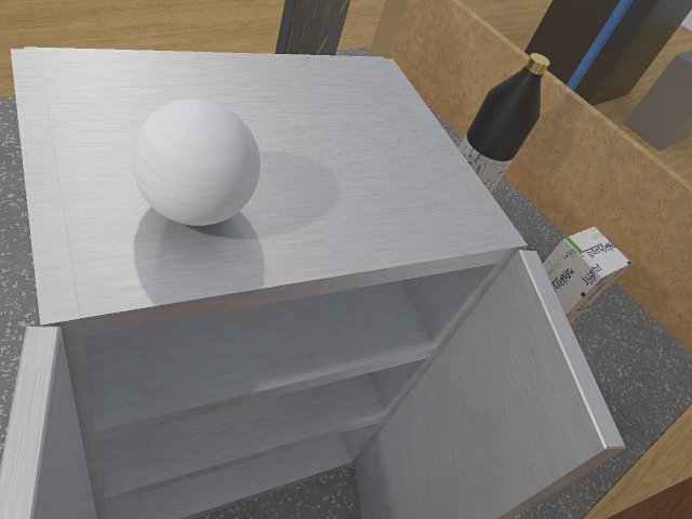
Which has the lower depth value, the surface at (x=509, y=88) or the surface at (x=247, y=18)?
surface at (x=509, y=88)
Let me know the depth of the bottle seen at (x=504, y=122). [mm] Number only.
851
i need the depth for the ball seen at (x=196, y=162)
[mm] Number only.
271
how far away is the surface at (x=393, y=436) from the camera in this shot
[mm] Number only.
570
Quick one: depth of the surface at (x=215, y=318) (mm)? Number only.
436
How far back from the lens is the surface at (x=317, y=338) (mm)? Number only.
449
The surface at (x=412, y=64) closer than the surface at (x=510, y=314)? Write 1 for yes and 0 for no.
0
